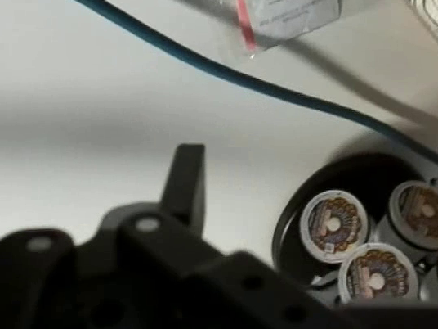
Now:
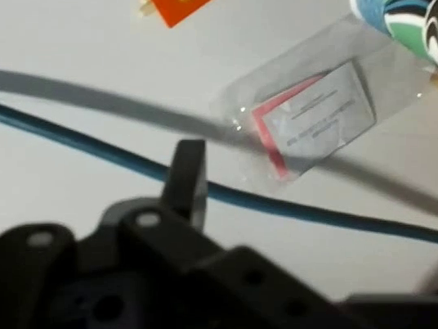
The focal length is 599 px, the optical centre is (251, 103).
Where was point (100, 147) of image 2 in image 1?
[99, 6]
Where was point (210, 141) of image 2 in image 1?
[193, 9]
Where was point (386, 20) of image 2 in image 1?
out of view
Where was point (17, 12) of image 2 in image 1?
out of view
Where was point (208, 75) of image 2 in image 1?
out of view
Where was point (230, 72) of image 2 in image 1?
out of view
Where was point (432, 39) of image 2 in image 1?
out of view
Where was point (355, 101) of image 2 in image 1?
out of view
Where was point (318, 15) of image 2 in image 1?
out of view
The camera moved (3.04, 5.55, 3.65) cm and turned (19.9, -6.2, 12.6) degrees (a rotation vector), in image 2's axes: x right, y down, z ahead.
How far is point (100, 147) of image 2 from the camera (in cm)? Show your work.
Match in image 1: (99, 6)
Lens distortion: small
Corrected for the turn = (99, 6) rotated by (-19.9, 6.2, -12.6) degrees = (171, 243)
Disparity in y = 243 − 147 = 96 px
Pixels from centre = 243 − 103 = 140 px
Depth = (focal length × move down − pixels from centre × move ahead) ÷ disparity = (599 × 5.55 − 140 × 3.65) ÷ 96 = (3324.45 − 511) ÷ 96 = 2813.45 ÷ 96 = 29.3 cm
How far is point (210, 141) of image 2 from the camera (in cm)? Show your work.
Match in image 1: (193, 9)
Lens distortion: small
Corrected for the turn = (193, 9) rotated by (-19.9, 6.2, -12.6) degrees = (262, 226)
Disparity in y = 226 − 141 = 85 px
Pixels from centre = 226 − 103 = 123 px
Depth = (focal length × move down − pixels from centre × move ahead) ÷ disparity = (599 × 5.55 − 123 × 3.65) ÷ 85 = (3324.45 − 448.95) ÷ 85 = 2875.5 ÷ 85 = 33.8 cm
